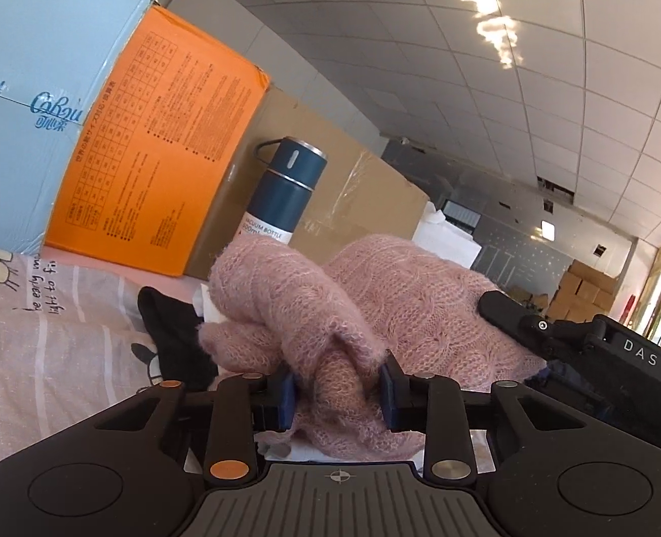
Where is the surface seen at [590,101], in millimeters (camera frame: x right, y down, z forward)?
(2000, -1296, 2202)

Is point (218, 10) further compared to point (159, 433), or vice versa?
point (218, 10)

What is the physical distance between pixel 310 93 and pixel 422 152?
6.565ft

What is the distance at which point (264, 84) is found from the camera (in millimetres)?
426

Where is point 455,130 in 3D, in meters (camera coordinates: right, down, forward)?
(1.579, -1.755, 4.395)

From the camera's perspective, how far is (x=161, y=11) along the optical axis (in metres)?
0.303

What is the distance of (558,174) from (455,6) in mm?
2617

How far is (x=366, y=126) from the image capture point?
5.539 m

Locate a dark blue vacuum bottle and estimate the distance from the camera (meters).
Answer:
(285,192), 0.434 meters

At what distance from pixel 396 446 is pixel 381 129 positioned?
20.012 feet

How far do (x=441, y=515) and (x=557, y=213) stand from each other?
580.0 cm

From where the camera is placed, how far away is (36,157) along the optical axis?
0.794 ft

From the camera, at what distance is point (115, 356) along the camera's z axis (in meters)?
0.206

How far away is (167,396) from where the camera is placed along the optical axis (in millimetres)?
86

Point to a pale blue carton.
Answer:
(11,86)

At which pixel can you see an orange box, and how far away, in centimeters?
(153, 152), 37.6 centimeters

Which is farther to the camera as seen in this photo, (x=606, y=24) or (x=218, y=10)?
(x=218, y=10)

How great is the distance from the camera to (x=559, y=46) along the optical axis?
1.866m

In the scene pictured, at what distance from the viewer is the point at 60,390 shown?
0.519 feet

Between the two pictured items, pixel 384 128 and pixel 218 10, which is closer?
pixel 218 10
